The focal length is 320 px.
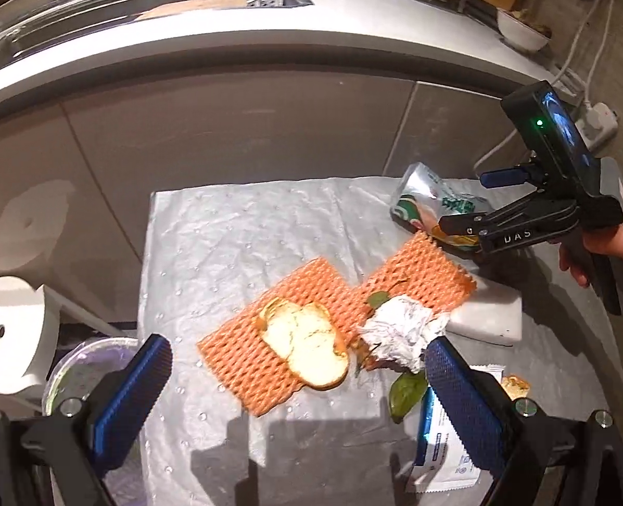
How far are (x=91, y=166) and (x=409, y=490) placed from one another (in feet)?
1.74

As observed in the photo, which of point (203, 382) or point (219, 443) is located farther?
point (203, 382)

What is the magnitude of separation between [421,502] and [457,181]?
0.38 meters

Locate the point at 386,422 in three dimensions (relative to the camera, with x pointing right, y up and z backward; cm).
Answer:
(6.3, -13.9, -23.1)

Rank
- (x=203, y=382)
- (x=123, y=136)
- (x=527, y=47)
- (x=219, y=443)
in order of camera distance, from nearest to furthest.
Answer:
(x=219, y=443), (x=203, y=382), (x=123, y=136), (x=527, y=47)

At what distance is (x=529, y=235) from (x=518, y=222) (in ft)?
0.04

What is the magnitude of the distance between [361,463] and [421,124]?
421 mm

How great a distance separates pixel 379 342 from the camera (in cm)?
22.0

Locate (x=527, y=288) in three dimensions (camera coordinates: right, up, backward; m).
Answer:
(0.261, -0.042, -0.321)

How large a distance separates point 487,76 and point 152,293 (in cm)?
49.5

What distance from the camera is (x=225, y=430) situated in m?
0.21

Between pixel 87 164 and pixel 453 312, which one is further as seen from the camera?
pixel 87 164

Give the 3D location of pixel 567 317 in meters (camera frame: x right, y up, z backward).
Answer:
(0.329, -0.081, -0.307)

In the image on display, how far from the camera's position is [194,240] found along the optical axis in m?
0.30

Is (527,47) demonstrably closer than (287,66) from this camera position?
No

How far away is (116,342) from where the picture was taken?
38.1 centimetres

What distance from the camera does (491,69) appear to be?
0.34 meters

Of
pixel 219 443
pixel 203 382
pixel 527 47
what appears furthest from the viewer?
pixel 527 47

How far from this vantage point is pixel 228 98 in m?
0.34

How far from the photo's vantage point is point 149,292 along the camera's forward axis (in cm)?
26.8

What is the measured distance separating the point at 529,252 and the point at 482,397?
36.5 centimetres

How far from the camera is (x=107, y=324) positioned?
2.668ft

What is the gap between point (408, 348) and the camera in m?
0.22
